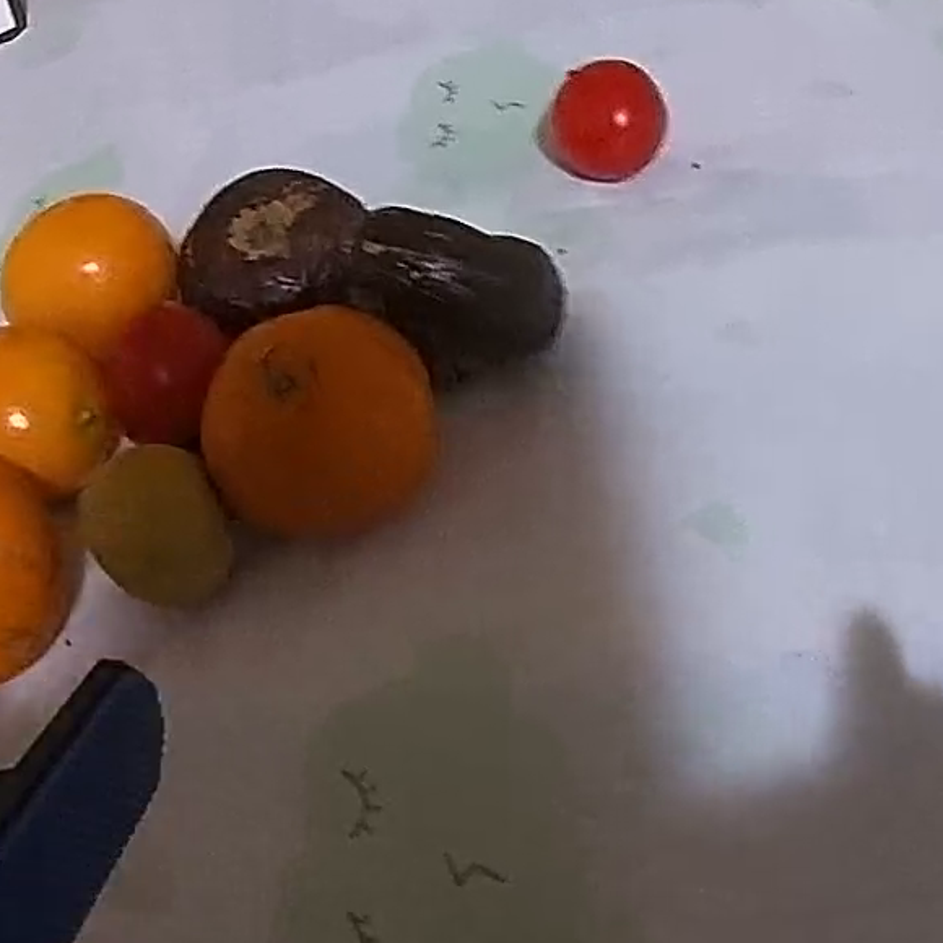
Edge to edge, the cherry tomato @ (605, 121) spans 2.7 cm.
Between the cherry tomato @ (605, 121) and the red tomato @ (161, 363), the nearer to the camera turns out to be the red tomato.
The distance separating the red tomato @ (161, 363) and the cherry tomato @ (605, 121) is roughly 10.7 cm.
